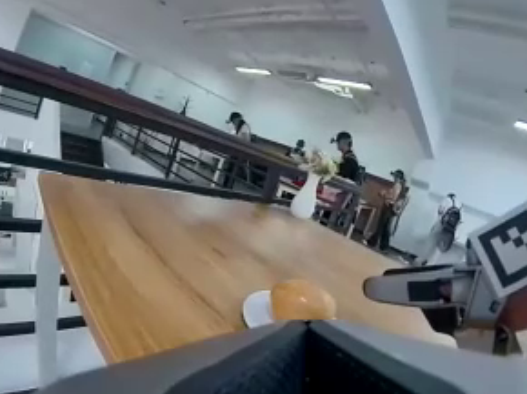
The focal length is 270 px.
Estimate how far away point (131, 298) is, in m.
0.28
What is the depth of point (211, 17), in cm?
524.5
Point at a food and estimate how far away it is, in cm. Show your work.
Pixel: (297, 298)
Endpoints: (271, 300), (333, 298)
Apparent size = sqrt((333 - 271)**2 + (300 - 298)**2) = 62 px
Real size ~ 8.4 cm
Distance = focal length * real size / apparent size = 270 * 8.4 / 62 = 36.6 cm
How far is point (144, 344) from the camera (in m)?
0.22
